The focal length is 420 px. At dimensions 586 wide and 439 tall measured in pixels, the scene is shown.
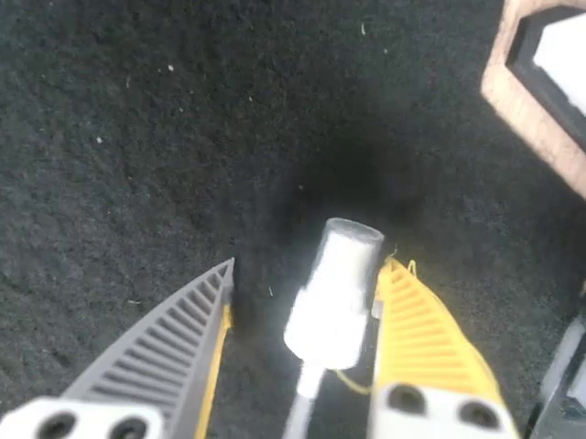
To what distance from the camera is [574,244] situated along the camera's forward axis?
5.45 inches

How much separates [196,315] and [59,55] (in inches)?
3.91

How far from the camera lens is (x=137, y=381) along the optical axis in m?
0.084

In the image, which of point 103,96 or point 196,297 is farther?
point 103,96

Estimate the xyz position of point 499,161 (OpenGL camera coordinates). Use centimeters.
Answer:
(6.9, 1.7, -13.4)

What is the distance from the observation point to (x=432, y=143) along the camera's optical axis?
0.438 ft

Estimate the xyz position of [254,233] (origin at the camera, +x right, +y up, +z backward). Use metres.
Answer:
(-0.010, -0.007, -0.145)

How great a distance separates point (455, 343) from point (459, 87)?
0.257ft

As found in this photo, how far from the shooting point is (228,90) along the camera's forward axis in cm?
13.5

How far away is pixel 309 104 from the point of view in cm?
13.3

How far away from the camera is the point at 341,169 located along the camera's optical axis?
137 mm

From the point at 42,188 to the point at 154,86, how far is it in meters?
0.056

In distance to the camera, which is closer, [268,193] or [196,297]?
[196,297]

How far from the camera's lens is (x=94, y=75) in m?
0.139

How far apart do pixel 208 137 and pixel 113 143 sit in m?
0.033

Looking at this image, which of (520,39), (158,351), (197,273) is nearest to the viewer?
(158,351)

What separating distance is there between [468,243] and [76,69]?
0.143 m

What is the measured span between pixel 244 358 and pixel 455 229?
3.49 inches

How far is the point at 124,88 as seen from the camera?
0.454 feet

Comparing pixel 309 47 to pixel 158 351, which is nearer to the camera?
pixel 158 351

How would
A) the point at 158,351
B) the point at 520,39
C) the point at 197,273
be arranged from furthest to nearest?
the point at 197,273 → the point at 520,39 → the point at 158,351

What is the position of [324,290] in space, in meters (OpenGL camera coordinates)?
(0.012, -0.021, -0.115)

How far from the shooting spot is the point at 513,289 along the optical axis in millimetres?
144
